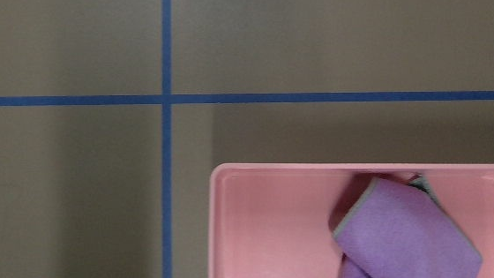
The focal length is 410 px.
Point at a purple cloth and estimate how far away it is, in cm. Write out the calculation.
Position in the image: (410, 269)
Edges: (346, 256), (480, 256)
Span in pixels = 480 - 346 = 134 px
True span: about 13.5 cm
Distance from the camera = focal length * true span / span in pixels = 410 * 13.5 / 134 = 41.3 cm
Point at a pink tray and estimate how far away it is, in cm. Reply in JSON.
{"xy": [274, 256], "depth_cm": 42.3}
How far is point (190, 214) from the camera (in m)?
0.43
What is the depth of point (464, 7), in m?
0.46
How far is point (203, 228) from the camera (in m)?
0.43
